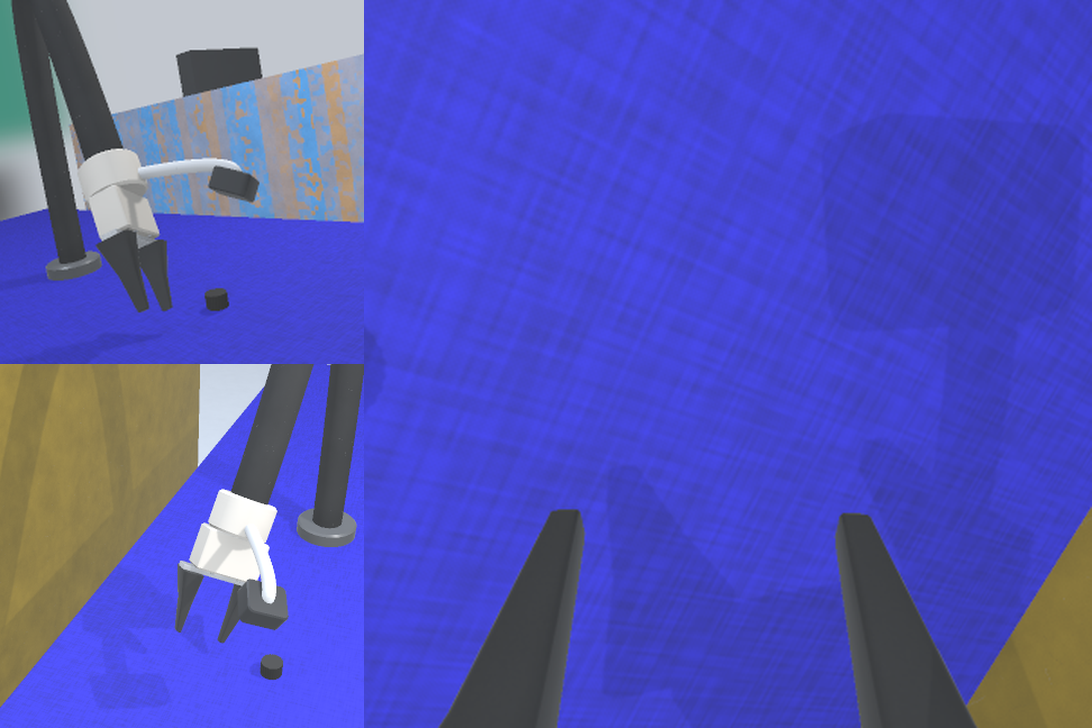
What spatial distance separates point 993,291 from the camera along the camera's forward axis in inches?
7.24

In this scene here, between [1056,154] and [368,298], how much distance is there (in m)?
0.170

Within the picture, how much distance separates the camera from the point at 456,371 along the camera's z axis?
12.9 centimetres

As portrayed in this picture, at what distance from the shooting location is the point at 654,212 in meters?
0.133

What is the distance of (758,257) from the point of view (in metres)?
0.148

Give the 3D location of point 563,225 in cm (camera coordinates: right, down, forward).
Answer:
(-3.3, -2.8, 12.6)

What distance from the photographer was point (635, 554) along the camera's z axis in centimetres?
16.6

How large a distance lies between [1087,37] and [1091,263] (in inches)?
2.50

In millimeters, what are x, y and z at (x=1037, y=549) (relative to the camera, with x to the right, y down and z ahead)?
(108, 65, 241)

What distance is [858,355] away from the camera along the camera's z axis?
0.564 ft

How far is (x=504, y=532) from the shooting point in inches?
5.81

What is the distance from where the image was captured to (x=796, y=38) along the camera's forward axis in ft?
0.433

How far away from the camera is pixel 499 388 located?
0.134 m

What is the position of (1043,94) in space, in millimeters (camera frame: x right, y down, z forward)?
(79, -68, 165)
